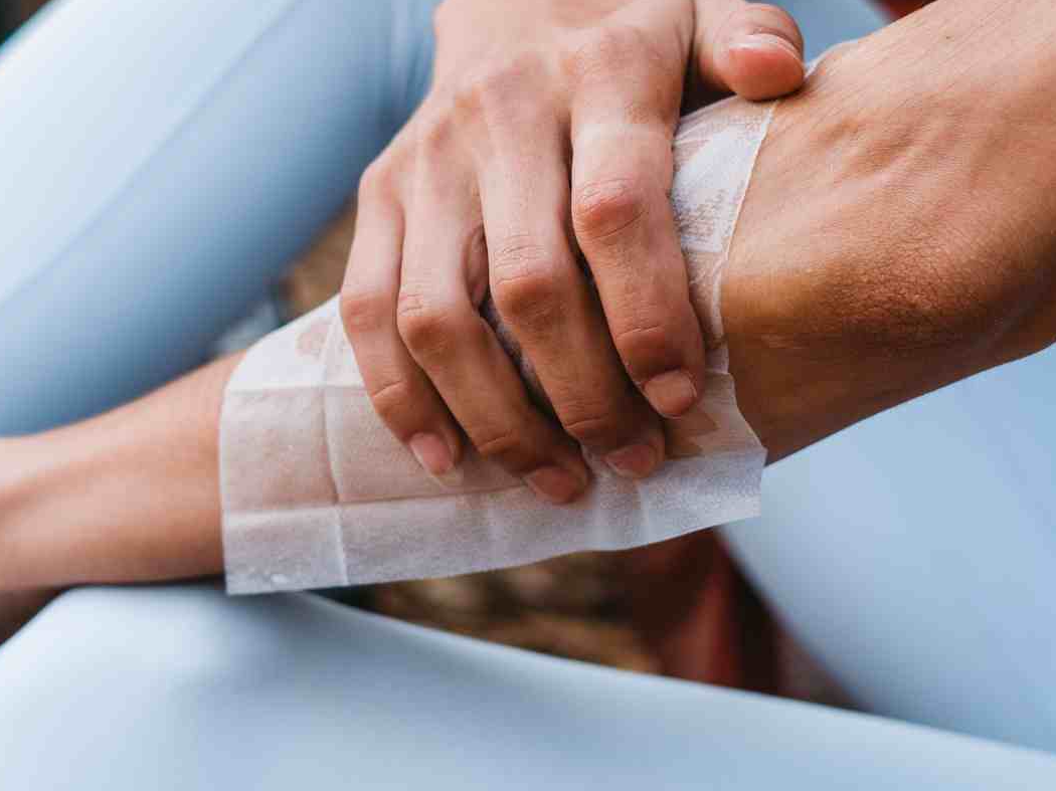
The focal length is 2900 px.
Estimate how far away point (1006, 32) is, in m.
0.698
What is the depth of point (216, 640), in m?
0.775
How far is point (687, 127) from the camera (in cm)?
75.3
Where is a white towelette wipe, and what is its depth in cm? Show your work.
Position in the image: (475, 512)
Endpoints: (225, 545), (719, 328)
Size in pixels = sqrt((719 - 225)^2 + (545 - 328)^2) = 540 px
Physical size: about 14.5 cm
Distance from the camera = focal length * physical size / size in pixels = 2900 * 14.5 / 540 = 77.9 cm
